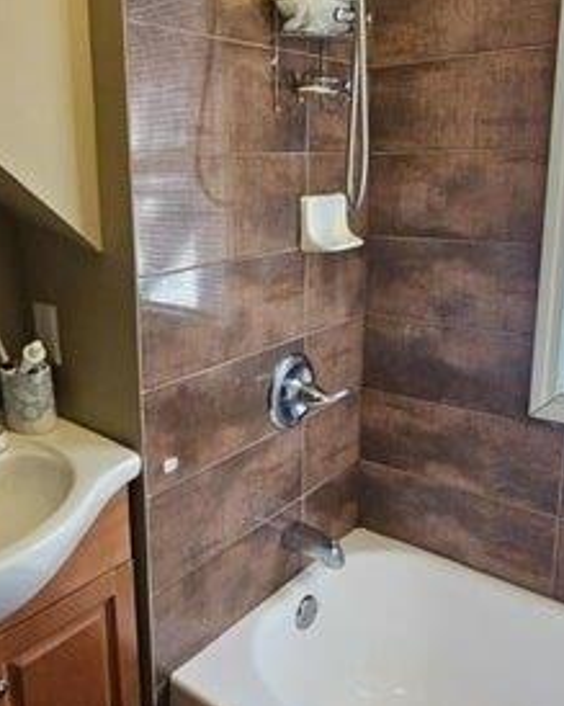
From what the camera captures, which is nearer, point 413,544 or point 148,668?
point 148,668

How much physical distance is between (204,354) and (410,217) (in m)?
0.69

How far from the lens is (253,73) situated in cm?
127

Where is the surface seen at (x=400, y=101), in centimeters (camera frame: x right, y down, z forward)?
(30, -65, 160)

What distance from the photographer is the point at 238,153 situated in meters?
1.28

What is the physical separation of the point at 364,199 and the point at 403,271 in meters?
0.22

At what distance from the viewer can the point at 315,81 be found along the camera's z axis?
1.41 m

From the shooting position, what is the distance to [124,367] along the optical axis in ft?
3.99

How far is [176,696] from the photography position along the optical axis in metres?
1.45

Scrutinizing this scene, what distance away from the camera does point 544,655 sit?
1.73 metres

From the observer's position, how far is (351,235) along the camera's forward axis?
1607mm

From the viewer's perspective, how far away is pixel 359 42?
1.33 meters

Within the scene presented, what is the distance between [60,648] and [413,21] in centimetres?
155

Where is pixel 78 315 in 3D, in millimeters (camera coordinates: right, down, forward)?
(-411, -82, 1260)

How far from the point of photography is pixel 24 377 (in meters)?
1.28

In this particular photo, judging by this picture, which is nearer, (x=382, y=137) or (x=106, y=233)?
(x=106, y=233)

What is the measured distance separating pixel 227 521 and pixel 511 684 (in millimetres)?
851

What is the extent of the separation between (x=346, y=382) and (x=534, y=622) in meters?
0.71

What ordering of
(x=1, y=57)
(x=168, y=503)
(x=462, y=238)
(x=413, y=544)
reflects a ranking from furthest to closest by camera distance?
(x=413, y=544) → (x=462, y=238) → (x=168, y=503) → (x=1, y=57)

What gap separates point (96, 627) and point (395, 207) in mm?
1175

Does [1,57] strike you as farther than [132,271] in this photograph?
No

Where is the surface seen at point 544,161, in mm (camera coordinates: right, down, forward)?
(583, -444, 1466)

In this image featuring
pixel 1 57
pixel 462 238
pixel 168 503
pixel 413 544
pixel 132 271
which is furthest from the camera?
pixel 413 544
